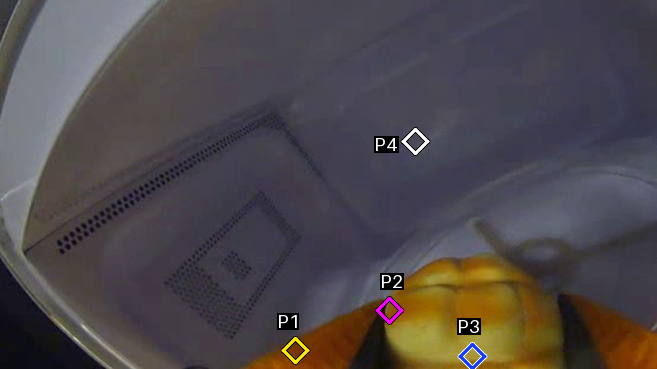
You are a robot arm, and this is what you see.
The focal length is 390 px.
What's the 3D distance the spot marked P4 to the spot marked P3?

0.220 m

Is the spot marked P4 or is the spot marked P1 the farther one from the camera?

the spot marked P4

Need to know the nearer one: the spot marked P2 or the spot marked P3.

the spot marked P3

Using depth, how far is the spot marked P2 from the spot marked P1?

0.035 m

